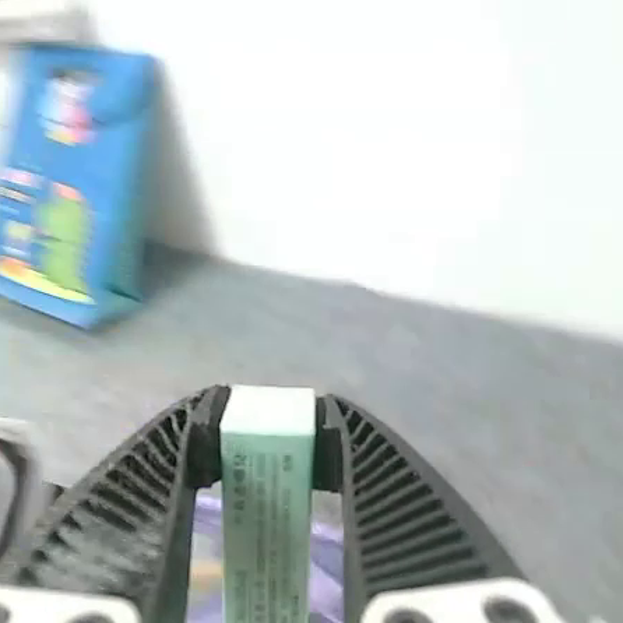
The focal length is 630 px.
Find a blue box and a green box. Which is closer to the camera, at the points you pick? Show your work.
Blue box: at (69, 183), depth ≈ 65.6 cm
Green box: at (263, 513), depth ≈ 12.0 cm
Comparison: 12.0 < 65.6
Closer to the camera: green box
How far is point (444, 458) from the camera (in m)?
0.421
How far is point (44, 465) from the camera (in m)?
0.485
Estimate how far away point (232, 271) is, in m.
0.674
